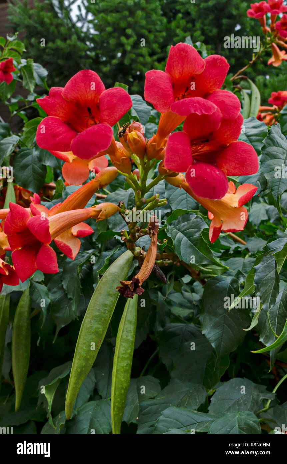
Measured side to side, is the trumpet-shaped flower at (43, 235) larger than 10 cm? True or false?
False.
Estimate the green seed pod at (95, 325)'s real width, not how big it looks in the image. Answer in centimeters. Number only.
1.9
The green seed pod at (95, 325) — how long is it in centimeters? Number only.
12.8
